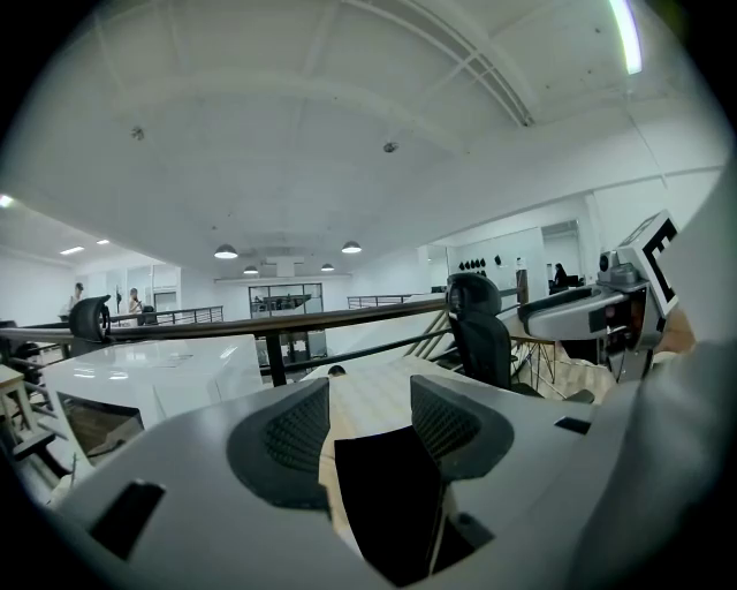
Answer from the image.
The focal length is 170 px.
Question: Is the spot at pixel (362, 311) nearer to the point the photo was taken from than the spot at pixel (453, 292)? Write 1 for yes and 0 for no.
Answer: 0

Question: How far does the spot at pixel (387, 194) lie from the point of view of this shot?
Answer: 3580 mm

Question: Which is the more distant of the spot at pixel (469, 315) and the spot at pixel (281, 217)?
Answer: the spot at pixel (281, 217)

Question: What is the distance between the camera and the spot at pixel (282, 237)?
Answer: 4724 mm

Question: In three-dimensional space, how far apart are the spot at pixel (282, 237) and the spot at pixel (362, 311)?
Answer: 4948 mm

